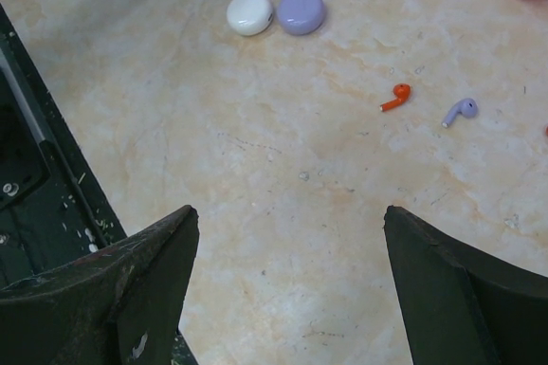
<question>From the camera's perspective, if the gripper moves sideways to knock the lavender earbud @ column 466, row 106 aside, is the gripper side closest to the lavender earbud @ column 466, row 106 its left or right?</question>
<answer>right</answer>
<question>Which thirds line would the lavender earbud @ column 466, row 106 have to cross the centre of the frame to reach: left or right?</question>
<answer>left</answer>
